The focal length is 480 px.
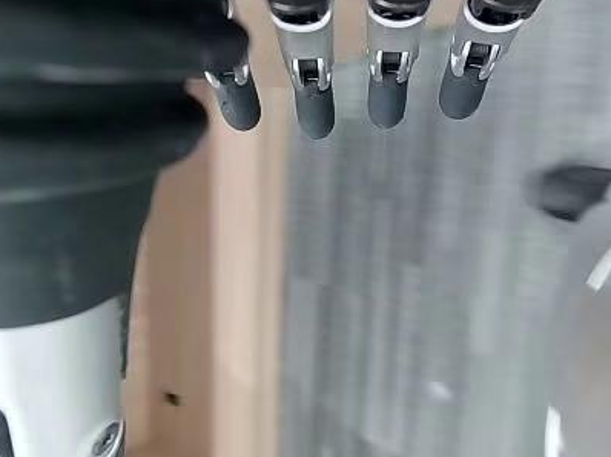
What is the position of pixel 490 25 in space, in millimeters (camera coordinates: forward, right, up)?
(130, 49, 54)

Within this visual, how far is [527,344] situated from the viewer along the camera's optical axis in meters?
0.629

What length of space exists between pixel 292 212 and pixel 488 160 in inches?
13.71

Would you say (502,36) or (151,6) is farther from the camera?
(502,36)

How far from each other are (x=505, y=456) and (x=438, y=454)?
0.102 metres

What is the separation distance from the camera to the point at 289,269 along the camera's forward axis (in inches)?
34.41

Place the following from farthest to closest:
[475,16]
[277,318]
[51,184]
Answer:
[277,318] → [475,16] → [51,184]

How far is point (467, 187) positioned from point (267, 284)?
0.392 metres

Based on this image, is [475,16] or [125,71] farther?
[475,16]

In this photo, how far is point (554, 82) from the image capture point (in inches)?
23.02

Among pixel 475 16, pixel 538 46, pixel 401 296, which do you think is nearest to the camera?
pixel 475 16

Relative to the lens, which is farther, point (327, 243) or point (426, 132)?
point (327, 243)

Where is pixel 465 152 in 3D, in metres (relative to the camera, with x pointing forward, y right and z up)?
(0.656, 0.217, 0.103)

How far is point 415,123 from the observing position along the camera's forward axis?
0.699m

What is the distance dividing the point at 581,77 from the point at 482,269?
0.853ft

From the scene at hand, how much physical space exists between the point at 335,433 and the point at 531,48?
2.189 feet

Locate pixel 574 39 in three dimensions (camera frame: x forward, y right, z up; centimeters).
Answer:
(56.9, 31.4, 22.1)

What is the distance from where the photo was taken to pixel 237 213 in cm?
85.2

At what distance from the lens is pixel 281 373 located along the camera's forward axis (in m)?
0.907

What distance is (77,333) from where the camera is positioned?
5.4cm

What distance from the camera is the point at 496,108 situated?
627 mm

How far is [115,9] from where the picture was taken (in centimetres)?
4.2

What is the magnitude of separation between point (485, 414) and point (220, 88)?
0.670 meters
